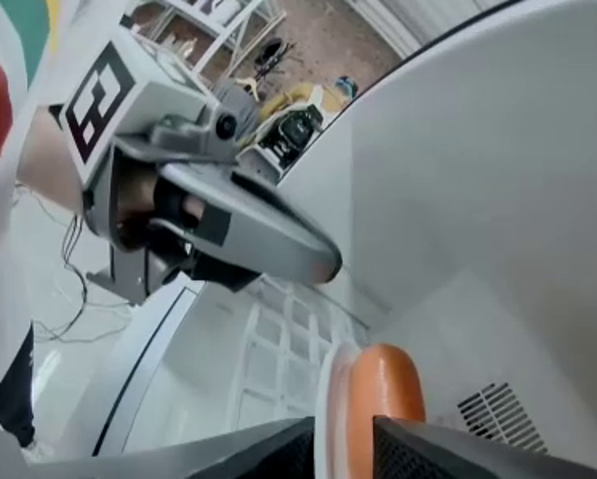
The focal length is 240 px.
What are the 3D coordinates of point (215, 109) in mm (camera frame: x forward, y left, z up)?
(171, 60, 94)

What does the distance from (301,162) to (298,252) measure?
11.7cm

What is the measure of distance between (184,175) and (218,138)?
0.06m

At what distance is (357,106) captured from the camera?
19.7cm

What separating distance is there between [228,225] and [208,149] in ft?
0.24

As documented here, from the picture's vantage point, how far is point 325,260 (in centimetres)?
14.1

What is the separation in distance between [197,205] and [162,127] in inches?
2.28

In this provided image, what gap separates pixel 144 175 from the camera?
0.451 ft

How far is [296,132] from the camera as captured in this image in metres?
1.63

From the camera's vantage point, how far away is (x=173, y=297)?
54.0cm

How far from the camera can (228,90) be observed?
2.01m

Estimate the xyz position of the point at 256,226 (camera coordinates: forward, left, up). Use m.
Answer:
(0.132, 0.022, 0.007)

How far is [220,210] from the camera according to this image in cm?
13.0

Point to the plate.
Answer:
(332, 444)

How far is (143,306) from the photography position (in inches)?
18.55
